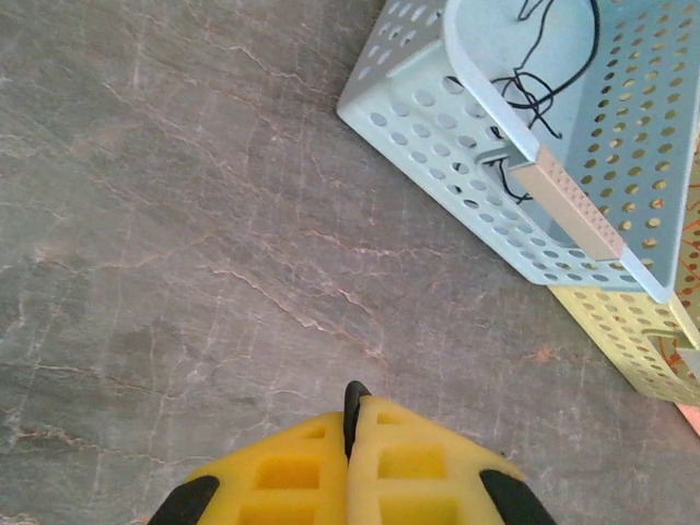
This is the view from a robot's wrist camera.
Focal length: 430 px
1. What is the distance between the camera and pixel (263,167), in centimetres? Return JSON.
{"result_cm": 19.4}
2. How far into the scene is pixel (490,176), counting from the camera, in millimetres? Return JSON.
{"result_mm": 208}
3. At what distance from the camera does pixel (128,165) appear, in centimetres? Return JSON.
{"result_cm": 16.2}
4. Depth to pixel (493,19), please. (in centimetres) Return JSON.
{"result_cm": 29.6}
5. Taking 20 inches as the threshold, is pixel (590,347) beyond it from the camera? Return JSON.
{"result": false}
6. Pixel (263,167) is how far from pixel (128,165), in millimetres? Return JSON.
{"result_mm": 56}
